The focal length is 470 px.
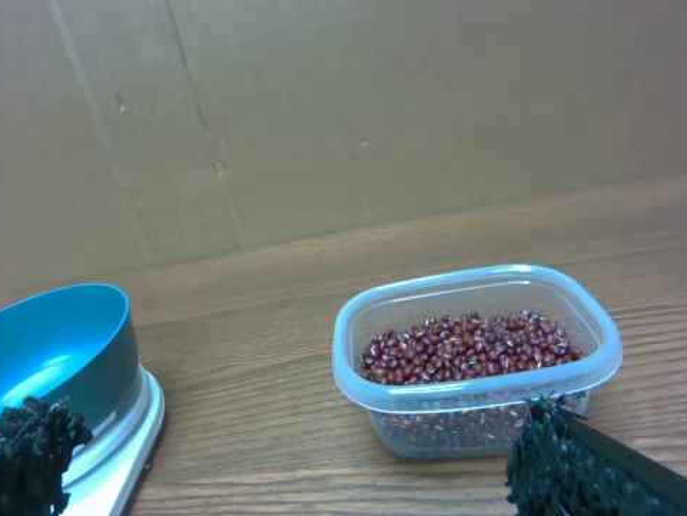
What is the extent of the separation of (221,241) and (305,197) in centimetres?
13.6

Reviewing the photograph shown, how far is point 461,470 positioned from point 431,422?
0.049 meters

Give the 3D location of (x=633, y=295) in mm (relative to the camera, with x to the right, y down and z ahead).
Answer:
(235, 31, 401)

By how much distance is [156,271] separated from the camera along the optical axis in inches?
24.92

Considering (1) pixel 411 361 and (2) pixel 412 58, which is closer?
(1) pixel 411 361

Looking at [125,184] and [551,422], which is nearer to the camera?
[551,422]

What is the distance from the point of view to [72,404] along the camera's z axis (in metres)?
0.268

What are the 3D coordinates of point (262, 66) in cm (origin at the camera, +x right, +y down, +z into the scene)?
(-9.6, -22.6, 54.0)

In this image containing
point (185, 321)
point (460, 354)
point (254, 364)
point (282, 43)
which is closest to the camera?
point (460, 354)

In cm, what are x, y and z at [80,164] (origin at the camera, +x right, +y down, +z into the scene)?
(-35.0, -12.5, 58.5)

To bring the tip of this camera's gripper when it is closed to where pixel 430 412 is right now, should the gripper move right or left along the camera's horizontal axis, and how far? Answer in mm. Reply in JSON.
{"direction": "right", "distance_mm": 55}

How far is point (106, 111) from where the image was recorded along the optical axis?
0.558 meters

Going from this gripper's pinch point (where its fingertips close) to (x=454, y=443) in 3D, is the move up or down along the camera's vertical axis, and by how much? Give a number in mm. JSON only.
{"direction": "down", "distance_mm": 73}

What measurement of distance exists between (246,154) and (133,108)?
0.499ft

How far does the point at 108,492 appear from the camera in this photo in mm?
283

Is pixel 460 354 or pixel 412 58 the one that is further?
pixel 412 58

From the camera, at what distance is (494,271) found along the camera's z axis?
33.8 cm

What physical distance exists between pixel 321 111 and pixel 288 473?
41.3cm

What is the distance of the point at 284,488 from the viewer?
0.292m

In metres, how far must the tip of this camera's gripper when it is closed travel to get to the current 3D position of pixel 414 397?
0.165

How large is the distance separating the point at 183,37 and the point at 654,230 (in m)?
0.545

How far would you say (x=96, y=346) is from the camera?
1.259 feet

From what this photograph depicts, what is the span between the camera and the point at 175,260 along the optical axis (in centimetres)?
64.8

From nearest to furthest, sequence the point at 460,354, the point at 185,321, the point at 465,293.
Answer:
the point at 460,354 < the point at 465,293 < the point at 185,321

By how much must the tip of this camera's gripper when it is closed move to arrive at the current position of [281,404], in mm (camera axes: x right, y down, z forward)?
(-39, 80, 264)

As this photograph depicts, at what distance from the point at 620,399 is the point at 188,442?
0.297 metres

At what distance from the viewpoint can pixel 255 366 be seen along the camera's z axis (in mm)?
405
